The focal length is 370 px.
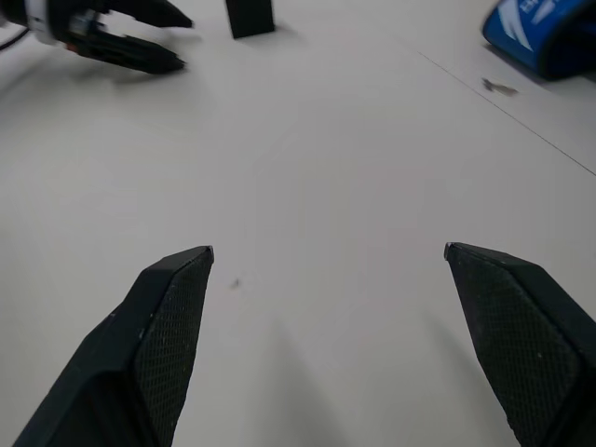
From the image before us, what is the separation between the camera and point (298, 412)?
5.86 inches

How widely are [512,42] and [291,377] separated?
305 mm

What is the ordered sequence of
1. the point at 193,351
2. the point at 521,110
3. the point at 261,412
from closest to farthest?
the point at 193,351 < the point at 261,412 < the point at 521,110

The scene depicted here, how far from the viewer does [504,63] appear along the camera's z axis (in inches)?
12.14

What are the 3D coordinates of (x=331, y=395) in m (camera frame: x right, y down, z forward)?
(0.016, 0.072, 0.152)

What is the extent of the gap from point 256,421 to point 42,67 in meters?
0.392

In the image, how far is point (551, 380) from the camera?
0.061m

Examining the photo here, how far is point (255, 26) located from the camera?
14.75 inches

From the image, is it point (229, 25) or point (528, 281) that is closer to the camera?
point (528, 281)

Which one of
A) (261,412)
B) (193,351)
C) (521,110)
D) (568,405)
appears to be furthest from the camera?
(521,110)

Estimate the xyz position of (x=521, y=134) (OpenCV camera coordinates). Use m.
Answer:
(0.159, -0.062, 0.253)

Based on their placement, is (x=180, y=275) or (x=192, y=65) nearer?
(x=180, y=275)

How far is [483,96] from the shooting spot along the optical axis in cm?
28.3

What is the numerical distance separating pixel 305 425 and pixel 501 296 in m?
0.103

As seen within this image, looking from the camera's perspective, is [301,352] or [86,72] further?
[86,72]

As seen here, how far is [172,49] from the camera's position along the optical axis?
0.371 metres

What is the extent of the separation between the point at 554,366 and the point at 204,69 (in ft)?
1.158

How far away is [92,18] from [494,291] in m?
0.356

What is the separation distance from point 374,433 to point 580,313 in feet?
0.333

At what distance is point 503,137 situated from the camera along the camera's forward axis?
252 mm

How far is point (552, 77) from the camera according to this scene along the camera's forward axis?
0.286 meters

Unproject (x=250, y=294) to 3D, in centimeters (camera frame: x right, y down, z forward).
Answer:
(-2.1, 3.6, 18.6)

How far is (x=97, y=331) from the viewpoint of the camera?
0.204ft
